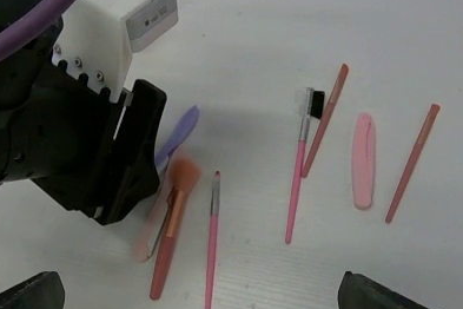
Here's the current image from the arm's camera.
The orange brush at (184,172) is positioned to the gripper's left.
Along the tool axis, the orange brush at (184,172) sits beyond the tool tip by 7.9 in.
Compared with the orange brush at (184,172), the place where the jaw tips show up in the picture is lower.
